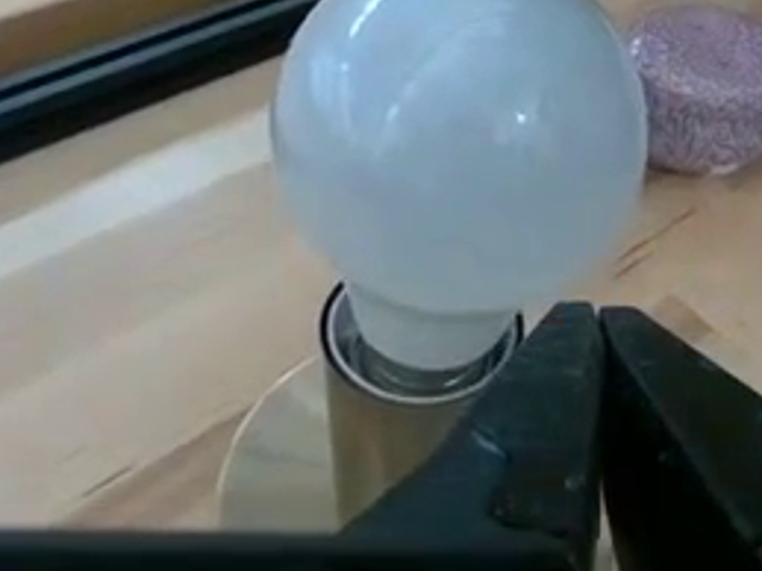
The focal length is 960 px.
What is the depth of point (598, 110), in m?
0.129
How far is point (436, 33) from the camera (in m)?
0.126
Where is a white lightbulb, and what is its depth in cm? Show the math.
Pixel: (460, 110)
Endpoints: (301, 231), (618, 45)
Size in pixels = √((618 - 301)² + (231 - 45)²) = 368 px
True size ≈ 5.1 cm
Distance from the camera = focal length · true size / size in pixels = 960 · 5.1 / 368 = 13.3 cm
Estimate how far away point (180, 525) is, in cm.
23.7
